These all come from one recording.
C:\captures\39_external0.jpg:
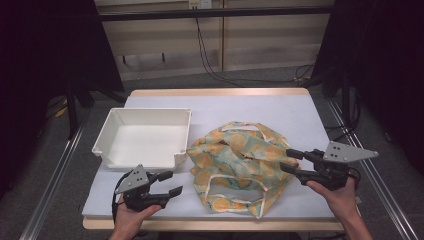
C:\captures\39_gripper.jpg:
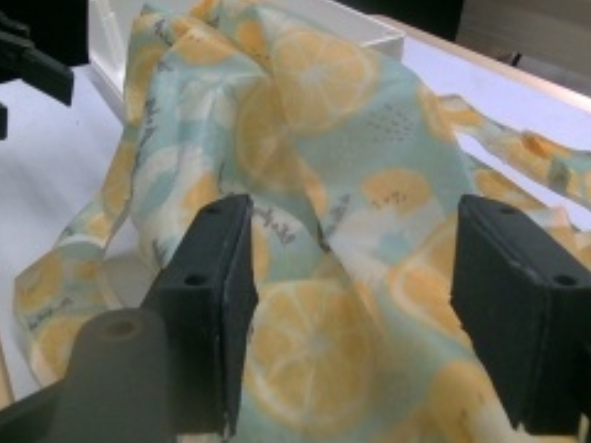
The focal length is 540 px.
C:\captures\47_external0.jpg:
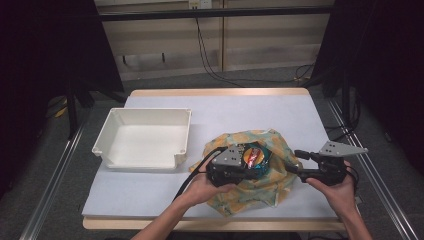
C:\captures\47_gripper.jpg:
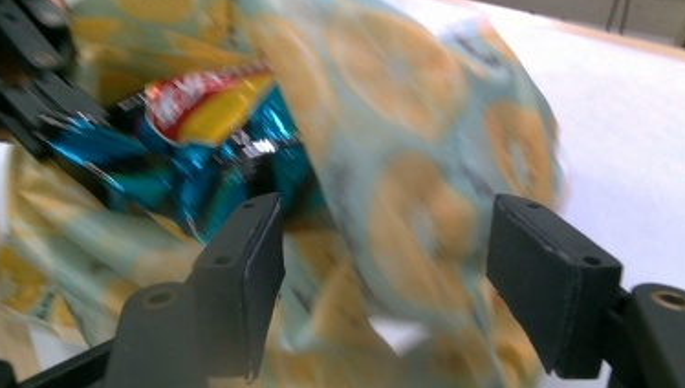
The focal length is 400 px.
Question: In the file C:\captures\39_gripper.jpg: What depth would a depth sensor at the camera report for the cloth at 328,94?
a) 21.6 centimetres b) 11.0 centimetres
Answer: a

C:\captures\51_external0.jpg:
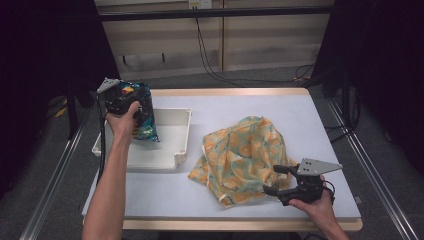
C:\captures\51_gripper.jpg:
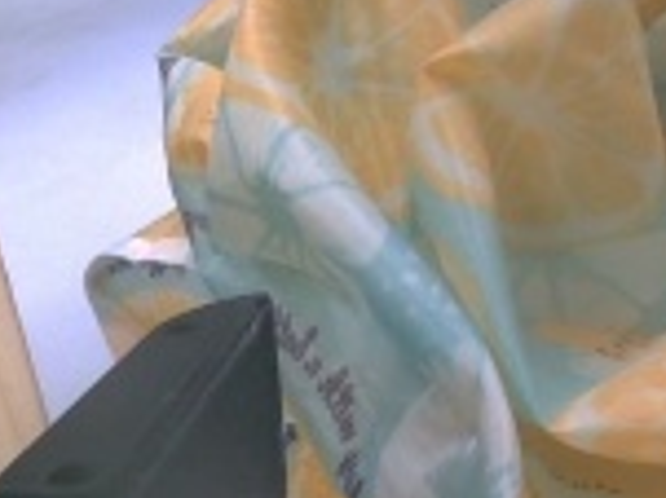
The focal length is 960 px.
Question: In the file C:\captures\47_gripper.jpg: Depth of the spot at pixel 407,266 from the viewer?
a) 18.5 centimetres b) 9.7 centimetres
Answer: b

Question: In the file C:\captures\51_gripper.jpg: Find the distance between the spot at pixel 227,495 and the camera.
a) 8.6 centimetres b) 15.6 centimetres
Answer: a

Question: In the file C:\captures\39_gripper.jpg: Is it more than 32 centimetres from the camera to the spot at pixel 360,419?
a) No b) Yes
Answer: a

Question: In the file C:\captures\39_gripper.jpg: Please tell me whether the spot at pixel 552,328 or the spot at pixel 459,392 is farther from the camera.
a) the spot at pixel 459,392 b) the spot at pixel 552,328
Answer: a

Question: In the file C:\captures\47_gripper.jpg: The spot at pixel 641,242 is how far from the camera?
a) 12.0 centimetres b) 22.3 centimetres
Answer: b

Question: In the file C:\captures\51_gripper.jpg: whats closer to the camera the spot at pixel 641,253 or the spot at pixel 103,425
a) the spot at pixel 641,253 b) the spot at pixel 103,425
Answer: b

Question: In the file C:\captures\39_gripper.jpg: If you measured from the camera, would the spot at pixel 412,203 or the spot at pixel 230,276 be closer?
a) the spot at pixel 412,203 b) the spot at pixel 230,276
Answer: b

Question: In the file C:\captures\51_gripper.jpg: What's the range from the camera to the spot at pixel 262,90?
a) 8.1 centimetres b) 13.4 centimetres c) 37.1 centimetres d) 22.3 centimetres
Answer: b

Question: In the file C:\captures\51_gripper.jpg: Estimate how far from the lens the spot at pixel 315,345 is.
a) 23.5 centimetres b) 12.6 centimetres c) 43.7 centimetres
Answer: b

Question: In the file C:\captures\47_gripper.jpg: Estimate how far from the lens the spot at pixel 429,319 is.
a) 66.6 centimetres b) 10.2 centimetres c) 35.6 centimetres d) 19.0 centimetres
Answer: b

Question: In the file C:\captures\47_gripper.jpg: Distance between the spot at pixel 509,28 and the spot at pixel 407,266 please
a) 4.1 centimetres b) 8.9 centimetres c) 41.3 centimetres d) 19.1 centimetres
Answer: c

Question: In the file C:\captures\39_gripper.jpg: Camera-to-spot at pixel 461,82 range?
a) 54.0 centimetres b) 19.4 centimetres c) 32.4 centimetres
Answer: a

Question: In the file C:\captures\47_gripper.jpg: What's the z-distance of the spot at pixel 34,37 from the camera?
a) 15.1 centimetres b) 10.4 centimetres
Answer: a

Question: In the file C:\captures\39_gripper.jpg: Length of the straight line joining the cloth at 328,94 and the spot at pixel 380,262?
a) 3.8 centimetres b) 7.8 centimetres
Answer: b

